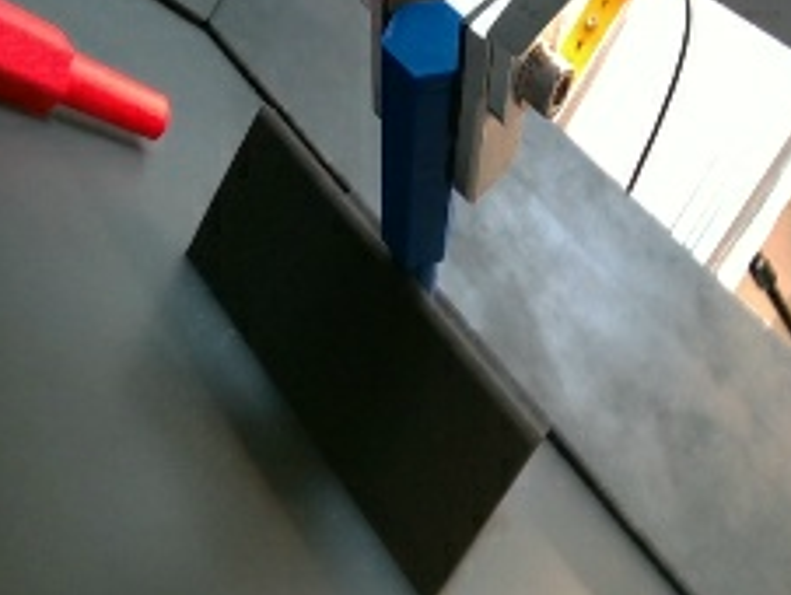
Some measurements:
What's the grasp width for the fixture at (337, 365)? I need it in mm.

Close to 51 millimetres.

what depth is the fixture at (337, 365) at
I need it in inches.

The camera is 6.6 inches from the fixture at (337, 365).

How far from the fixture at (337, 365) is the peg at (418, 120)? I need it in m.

The distance is about 0.068 metres.

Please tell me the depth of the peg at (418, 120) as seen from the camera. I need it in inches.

Maybe 5.0 inches.

